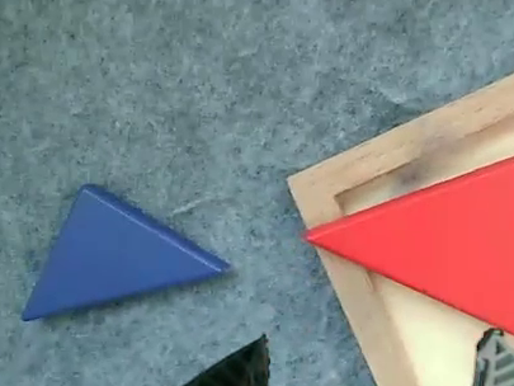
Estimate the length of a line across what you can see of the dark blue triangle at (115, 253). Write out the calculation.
Physical span: about 3.2 cm
Endpoints: (100, 186), (126, 296)
Apparent span = sqrt((126 - 100)^2 + (296 - 186)^2) = 113 px
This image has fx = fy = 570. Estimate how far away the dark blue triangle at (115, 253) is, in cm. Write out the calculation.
Depth = focal length * physical span / apparent span = 570 * 3.2 / 113 = 16.1 cm
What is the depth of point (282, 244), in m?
0.166
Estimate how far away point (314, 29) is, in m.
0.155
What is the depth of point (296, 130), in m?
0.160
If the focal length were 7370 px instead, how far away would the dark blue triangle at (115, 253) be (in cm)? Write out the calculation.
Depth = focal length * physical span / apparent span = 7370 * 3.2 / 113 = 208.7 cm
